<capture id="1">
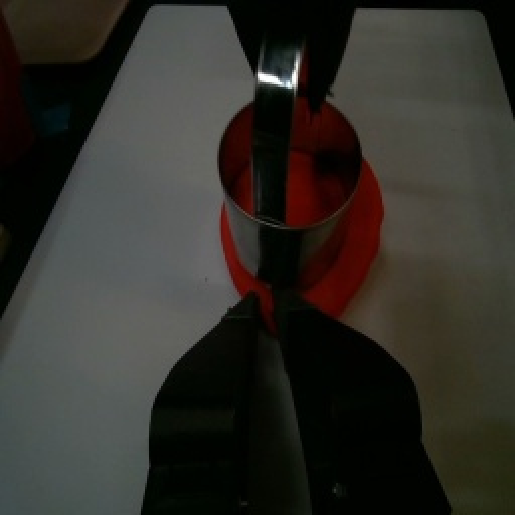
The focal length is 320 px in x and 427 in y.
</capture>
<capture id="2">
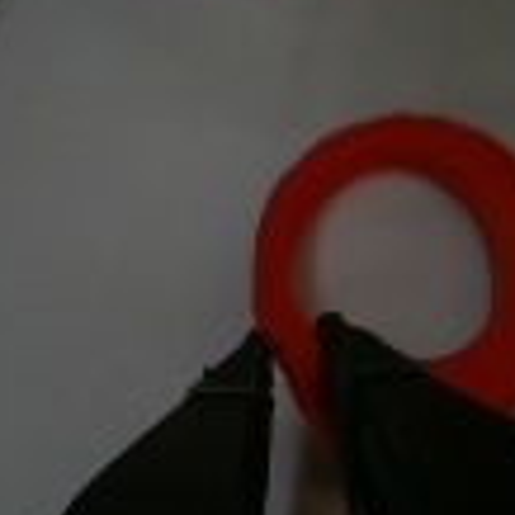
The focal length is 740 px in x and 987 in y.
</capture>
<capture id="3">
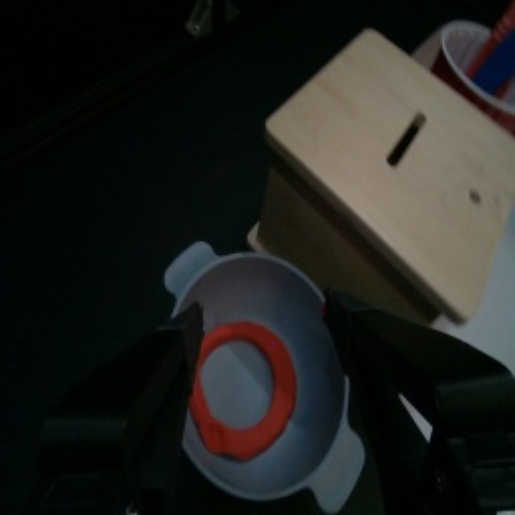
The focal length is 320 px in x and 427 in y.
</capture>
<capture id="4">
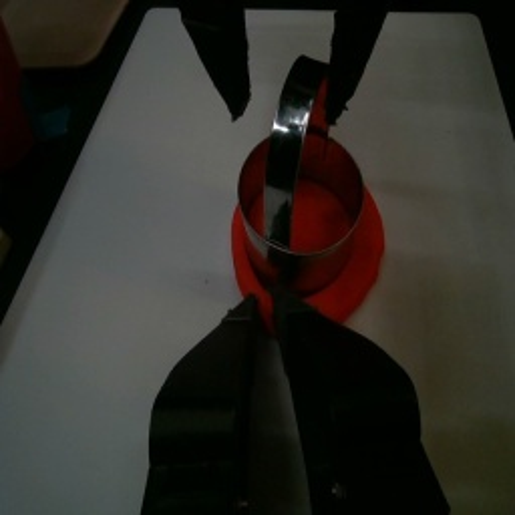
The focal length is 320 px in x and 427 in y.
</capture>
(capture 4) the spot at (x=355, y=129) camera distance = 0.200 metres
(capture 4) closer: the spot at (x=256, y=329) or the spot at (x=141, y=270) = the spot at (x=256, y=329)
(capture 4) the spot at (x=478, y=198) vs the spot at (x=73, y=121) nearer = the spot at (x=478, y=198)
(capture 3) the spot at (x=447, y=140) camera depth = 0.236 metres
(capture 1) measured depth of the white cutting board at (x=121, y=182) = 0.191 metres
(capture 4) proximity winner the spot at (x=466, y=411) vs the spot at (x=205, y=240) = the spot at (x=466, y=411)
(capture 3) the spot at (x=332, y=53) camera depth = 0.497 metres
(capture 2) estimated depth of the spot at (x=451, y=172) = 0.178 metres
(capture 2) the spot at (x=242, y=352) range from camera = 0.130 metres
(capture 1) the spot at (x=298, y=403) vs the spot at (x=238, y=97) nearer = the spot at (x=298, y=403)
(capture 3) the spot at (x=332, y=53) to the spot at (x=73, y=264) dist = 0.435 metres
